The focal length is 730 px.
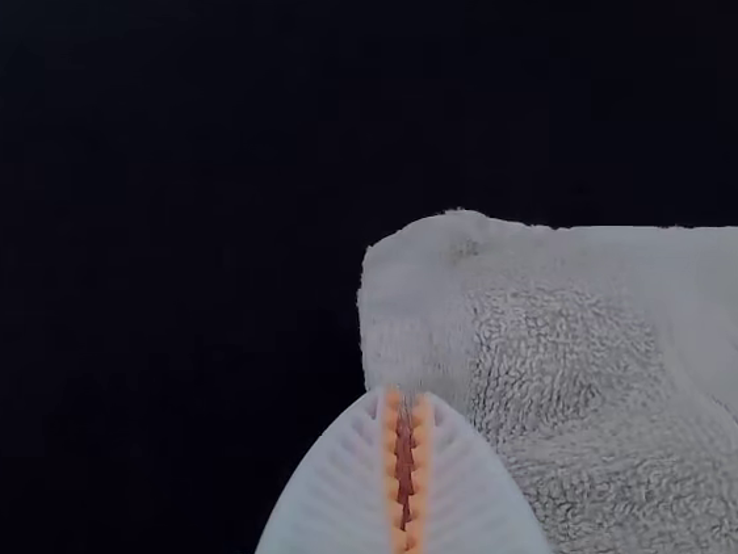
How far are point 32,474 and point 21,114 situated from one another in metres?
0.146

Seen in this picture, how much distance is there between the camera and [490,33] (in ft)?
0.823

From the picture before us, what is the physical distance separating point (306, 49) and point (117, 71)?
0.077 meters

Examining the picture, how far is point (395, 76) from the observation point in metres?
0.244

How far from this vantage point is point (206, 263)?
217 millimetres

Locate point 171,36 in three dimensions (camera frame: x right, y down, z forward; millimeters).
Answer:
(-80, -96, 264)

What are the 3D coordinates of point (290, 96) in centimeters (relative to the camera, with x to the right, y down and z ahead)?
(-2.8, -6.2, 24.3)

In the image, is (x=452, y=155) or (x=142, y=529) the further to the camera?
(x=452, y=155)

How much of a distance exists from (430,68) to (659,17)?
9.9cm

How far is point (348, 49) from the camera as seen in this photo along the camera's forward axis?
0.252 metres

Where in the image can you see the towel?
(565, 360)

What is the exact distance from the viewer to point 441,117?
0.234 meters

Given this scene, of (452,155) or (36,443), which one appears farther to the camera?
(452,155)

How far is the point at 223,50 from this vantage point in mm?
257

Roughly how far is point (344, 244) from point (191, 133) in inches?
2.83

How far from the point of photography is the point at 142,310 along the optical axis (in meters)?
0.211

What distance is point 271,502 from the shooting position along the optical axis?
183mm
